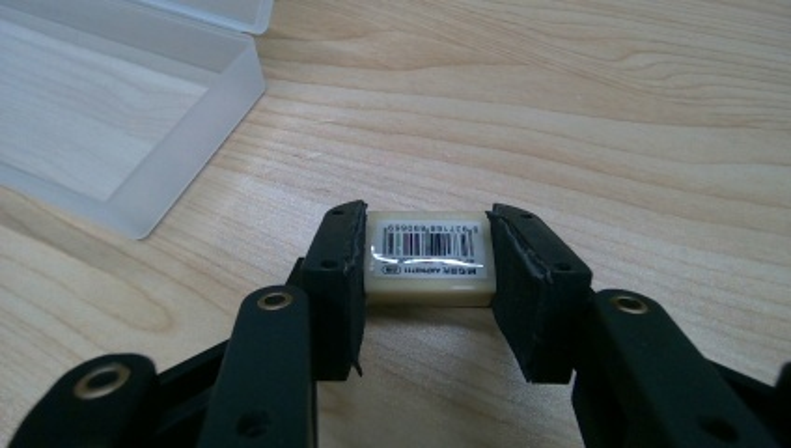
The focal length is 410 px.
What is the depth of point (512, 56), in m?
0.156
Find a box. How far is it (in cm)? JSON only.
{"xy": [133, 79], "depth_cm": 14.8}
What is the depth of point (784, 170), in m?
0.131
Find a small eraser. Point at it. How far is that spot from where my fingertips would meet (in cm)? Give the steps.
Where the fingertips would meet: at (426, 247), depth ≈ 11.2 cm
Small eraser: at (430, 256), depth ≈ 9.2 cm
Ahead = object depth − fingertip depth = 9.2 − 11.2 = -2.0 cm
Right of the fingertips ≈ -0.1 cm
Down from the fingertips ≈ 0.1 cm
Straight-line distance = √(ahead² + right² + down²) = √((-2.0)² + (-0.1)² + 0.1²) = 2.0 cm
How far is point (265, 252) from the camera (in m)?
0.115
